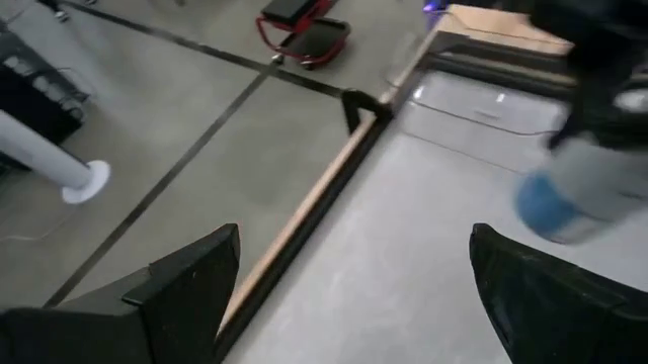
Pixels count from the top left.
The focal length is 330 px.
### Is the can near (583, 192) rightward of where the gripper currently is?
Yes

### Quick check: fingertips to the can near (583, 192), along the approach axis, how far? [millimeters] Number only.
89

